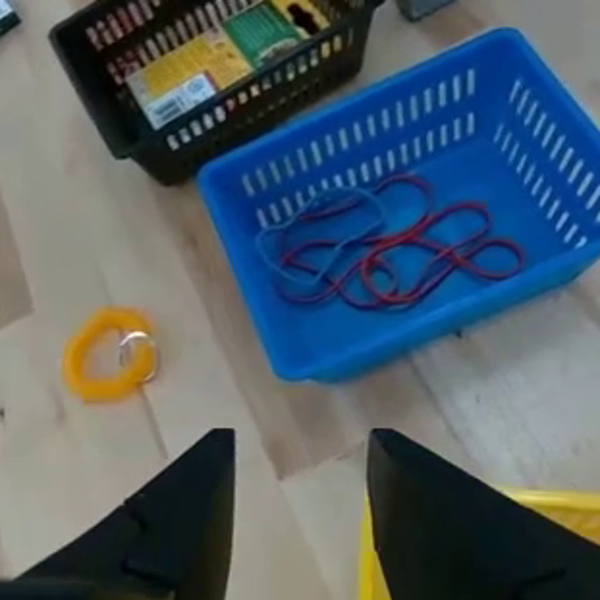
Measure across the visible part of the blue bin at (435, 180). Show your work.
Real size ~ 15.4 cm
Opposite edges: (240, 287), (596, 125)
Size in pixels = sqrt((596 - 240)**2 + (287 - 125)**2) = 391 px
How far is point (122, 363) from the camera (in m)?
0.32
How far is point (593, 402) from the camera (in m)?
0.26
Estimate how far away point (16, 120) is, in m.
0.41
